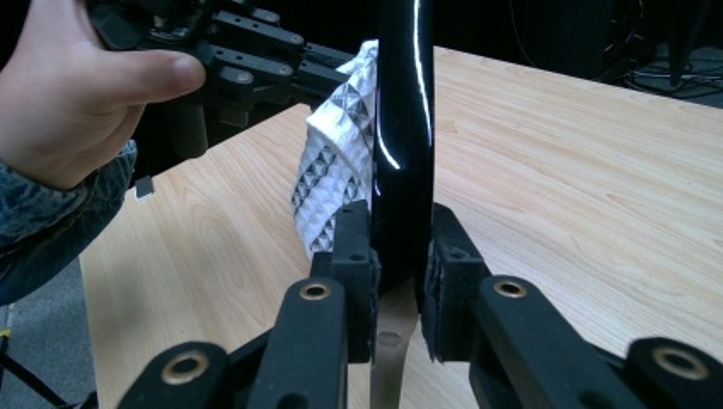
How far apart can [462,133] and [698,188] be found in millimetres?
215

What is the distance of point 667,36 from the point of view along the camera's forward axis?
5.215 ft

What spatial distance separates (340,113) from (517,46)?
149.5cm

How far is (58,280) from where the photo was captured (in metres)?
1.320

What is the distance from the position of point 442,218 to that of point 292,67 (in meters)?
0.158

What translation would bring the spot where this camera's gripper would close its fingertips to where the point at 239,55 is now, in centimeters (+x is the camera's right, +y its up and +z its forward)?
(-7.2, 8.4, 8.1)

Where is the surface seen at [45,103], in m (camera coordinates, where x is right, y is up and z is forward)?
(-0.153, 0.049, 0.179)

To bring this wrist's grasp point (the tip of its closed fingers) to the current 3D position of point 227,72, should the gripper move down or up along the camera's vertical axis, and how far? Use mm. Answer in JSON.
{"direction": "up", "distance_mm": 73}

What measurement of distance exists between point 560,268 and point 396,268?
237 mm

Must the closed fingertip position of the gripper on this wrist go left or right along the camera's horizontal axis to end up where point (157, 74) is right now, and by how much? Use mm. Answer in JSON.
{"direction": "left", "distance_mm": 103}

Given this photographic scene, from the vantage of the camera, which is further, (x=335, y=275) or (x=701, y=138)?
(x=701, y=138)

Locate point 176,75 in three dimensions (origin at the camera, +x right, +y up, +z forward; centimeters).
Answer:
(-8.6, 6.0, 17.2)

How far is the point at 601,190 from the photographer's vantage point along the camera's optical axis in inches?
12.79

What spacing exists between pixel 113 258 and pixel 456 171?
36.9 cm

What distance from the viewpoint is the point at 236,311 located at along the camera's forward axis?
305 mm

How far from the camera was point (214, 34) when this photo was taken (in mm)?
202

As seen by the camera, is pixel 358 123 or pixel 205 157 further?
pixel 205 157

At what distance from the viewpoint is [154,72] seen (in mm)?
169

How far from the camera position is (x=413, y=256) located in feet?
0.286

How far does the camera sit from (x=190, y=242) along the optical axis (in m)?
0.380

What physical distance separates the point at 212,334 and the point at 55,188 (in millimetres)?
149

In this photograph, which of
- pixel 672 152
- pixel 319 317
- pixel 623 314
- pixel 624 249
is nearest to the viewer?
pixel 319 317

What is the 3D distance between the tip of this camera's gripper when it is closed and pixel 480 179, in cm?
27.6

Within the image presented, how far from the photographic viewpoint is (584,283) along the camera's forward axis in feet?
0.862

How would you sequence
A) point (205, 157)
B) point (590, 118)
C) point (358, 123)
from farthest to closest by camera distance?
point (205, 157) > point (590, 118) > point (358, 123)

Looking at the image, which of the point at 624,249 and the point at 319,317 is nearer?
the point at 319,317

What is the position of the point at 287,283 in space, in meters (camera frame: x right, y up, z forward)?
(-0.063, -0.068, 0.316)
